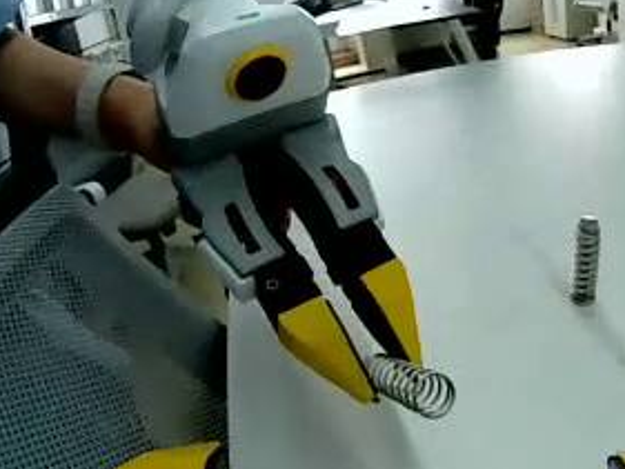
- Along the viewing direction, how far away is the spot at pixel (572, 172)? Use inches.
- 15.6 in
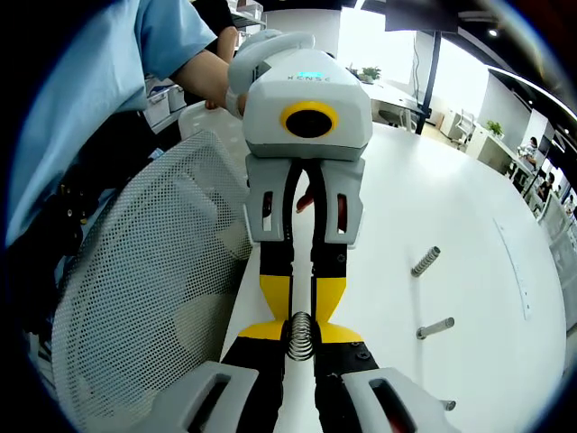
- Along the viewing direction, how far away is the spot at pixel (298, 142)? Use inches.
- 4.1 in
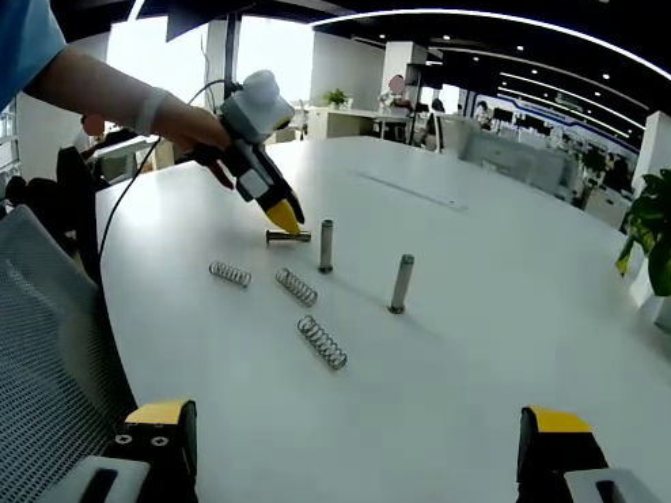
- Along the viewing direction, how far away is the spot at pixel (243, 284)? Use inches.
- 11.2 in
